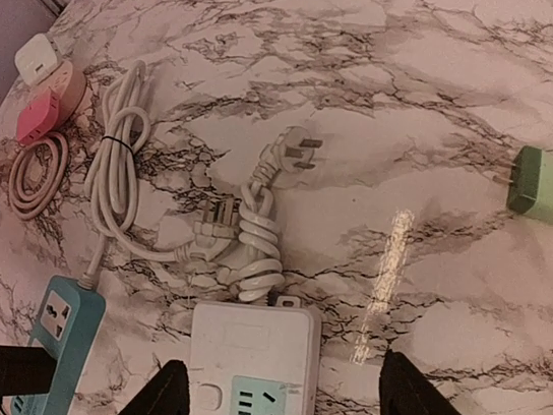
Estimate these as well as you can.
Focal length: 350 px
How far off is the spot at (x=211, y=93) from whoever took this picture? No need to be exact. ~12 in
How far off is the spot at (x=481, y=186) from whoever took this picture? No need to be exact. ~8 in
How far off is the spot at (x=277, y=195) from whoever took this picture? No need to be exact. ~10 in
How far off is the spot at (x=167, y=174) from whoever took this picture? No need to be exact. ~12 in
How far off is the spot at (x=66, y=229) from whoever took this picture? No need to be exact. ~12 in
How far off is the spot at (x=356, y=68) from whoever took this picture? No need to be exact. ~11 in
